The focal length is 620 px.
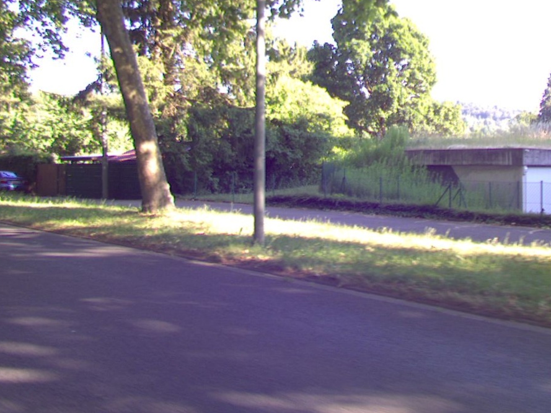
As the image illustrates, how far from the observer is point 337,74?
47.7m

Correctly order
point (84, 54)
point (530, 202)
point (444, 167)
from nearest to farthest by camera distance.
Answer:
point (530, 202) → point (444, 167) → point (84, 54)

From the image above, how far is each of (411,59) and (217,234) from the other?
35.1 m

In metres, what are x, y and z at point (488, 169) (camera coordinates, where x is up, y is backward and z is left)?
(1.22, -20.84, -7.45)

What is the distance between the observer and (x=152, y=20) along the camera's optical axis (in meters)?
30.2

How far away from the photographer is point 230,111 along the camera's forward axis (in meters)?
25.5

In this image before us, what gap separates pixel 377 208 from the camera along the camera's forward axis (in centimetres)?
1841

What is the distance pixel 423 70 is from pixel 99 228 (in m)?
34.6

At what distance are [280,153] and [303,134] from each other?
1729 mm

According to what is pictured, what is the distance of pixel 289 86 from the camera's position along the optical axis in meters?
33.1

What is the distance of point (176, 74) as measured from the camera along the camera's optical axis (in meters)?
27.5

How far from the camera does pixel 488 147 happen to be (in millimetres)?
23497

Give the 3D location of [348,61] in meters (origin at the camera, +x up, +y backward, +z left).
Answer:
(10.39, -44.91, -5.34)

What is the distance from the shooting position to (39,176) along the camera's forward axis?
37827 millimetres

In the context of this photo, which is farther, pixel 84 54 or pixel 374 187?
pixel 84 54

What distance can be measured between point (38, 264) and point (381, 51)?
123 ft

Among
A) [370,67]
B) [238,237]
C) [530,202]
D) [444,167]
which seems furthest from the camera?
[370,67]

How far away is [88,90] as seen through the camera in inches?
1206

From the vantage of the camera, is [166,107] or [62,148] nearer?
[166,107]

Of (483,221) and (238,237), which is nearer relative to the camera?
(238,237)

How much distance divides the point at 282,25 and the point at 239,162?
6.78 meters

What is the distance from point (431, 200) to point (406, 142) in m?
8.47

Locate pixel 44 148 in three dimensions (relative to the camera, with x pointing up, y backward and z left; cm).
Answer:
(387, -4473, 1506)
